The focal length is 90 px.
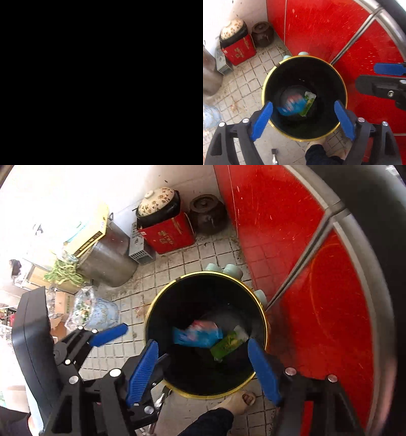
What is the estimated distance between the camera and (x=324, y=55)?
364mm

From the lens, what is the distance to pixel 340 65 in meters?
0.312

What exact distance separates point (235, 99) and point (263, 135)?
382mm

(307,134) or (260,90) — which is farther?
(260,90)

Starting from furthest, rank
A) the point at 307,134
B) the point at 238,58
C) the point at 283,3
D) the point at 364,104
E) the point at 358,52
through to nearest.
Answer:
1. the point at 238,58
2. the point at 283,3
3. the point at 364,104
4. the point at 307,134
5. the point at 358,52

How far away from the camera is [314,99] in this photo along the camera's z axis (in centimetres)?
40.5

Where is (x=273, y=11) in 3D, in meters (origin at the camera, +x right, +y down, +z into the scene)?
(-0.232, -0.532, 0.516)

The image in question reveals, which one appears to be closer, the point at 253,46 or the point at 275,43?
the point at 253,46

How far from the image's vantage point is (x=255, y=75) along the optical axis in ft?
2.357

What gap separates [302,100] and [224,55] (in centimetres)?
70.2

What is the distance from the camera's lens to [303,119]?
387 mm

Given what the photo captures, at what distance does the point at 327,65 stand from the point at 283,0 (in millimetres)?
437

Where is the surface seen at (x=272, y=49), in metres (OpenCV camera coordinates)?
(-0.312, -0.323, 0.819)

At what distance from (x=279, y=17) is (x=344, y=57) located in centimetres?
53.3

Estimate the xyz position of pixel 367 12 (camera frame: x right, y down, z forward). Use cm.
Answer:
(14.2, -15.0, 12.3)

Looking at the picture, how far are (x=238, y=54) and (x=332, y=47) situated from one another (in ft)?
2.362

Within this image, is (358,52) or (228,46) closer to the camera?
(358,52)

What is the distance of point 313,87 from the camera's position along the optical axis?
41.0 cm

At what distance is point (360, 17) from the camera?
0.478 feet

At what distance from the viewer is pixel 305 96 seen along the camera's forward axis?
0.413m

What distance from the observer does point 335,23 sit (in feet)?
0.726

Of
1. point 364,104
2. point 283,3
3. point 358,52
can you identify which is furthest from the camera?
point 283,3

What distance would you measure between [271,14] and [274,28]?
0.143 m
